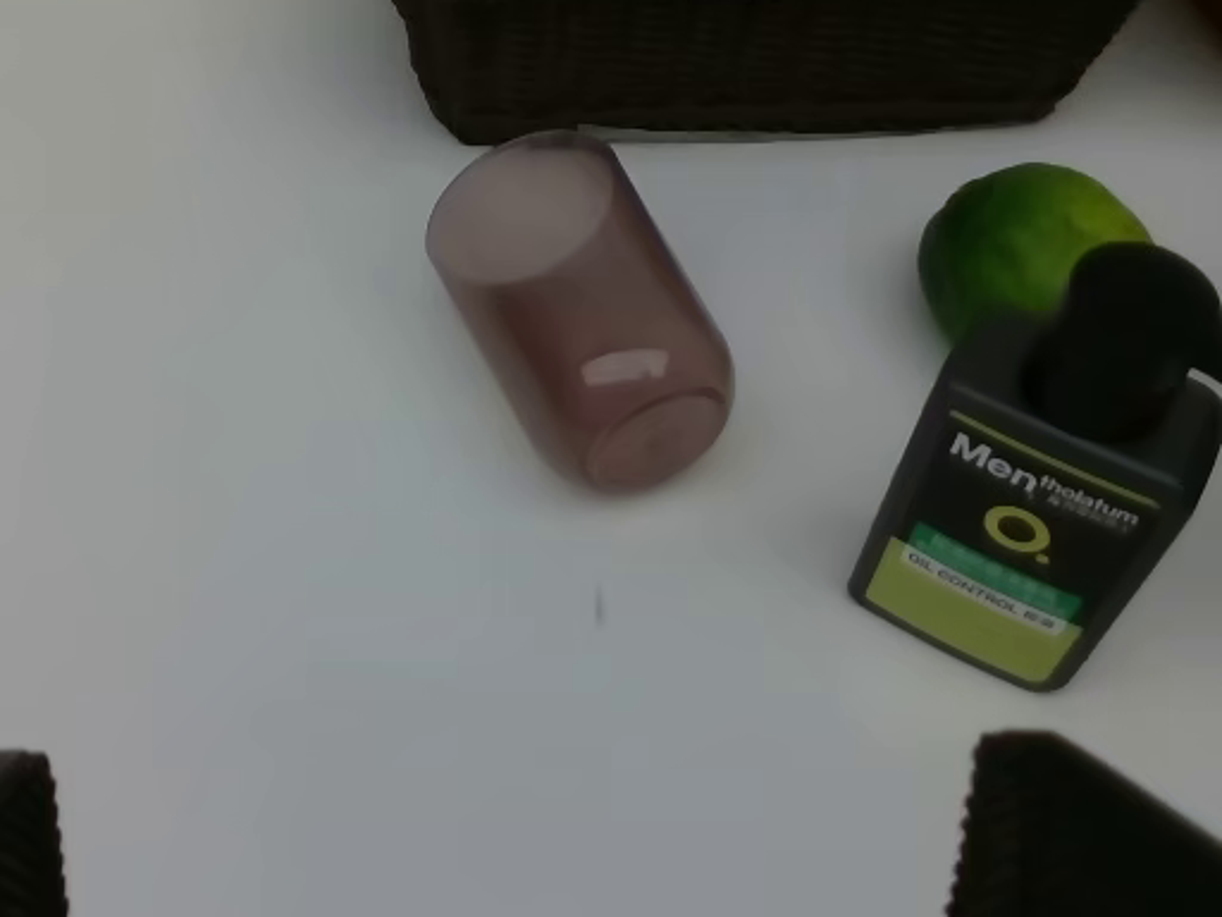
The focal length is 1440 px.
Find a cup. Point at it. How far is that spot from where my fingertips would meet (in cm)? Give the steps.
Where the fingertips would meet: at (510, 788), depth ≈ 12.4 cm
Cup: at (583, 306), depth ≈ 40.9 cm
Forward = object depth − fingertip depth = 40.9 − 12.4 = 28.5 cm
Right of the fingertips ≈ 2.9 cm
Down from the fingertips ≈ -6.6 cm
Distance = √(forward² + right² + down²) = √(28.5² + 2.9² + (-6.6)²) = 29.4 cm
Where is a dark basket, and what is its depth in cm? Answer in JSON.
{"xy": [748, 32], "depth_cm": 48.5}
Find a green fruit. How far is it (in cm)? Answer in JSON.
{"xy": [1020, 247], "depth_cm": 44.0}
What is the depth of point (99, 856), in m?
0.376
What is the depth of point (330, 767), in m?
0.391
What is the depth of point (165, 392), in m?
0.464
